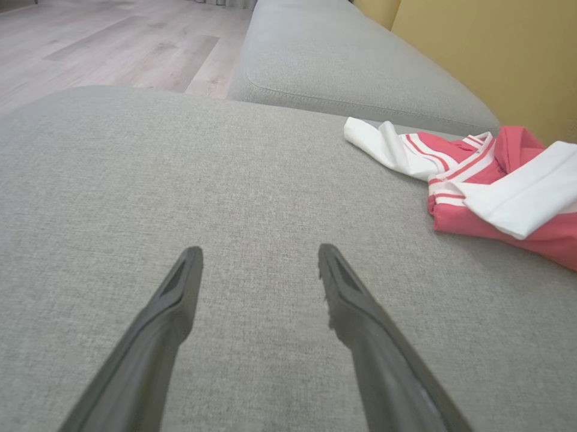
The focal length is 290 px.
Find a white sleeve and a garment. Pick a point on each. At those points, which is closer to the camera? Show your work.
White sleeve: at (380, 143), depth ≈ 27.4 cm
Garment: at (551, 200), depth ≈ 18.1 cm
Comparison: 18.1 < 27.4
Answer: garment
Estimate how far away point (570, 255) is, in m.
0.18
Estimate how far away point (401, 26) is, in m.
1.19
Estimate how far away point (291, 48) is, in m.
0.63
